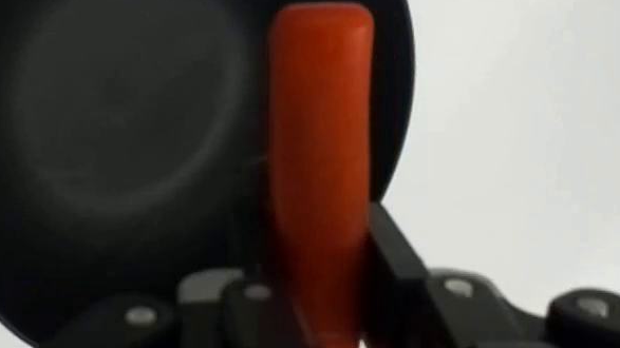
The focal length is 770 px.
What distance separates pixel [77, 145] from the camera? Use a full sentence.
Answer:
The z-distance from the camera to pixel [77, 145] is 27.5 centimeters.
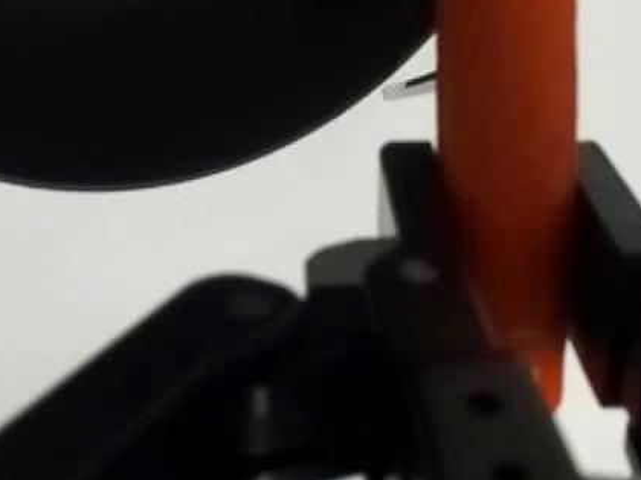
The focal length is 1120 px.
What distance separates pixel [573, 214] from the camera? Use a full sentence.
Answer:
The z-distance from the camera to pixel [573, 214] is 14.9 centimeters.
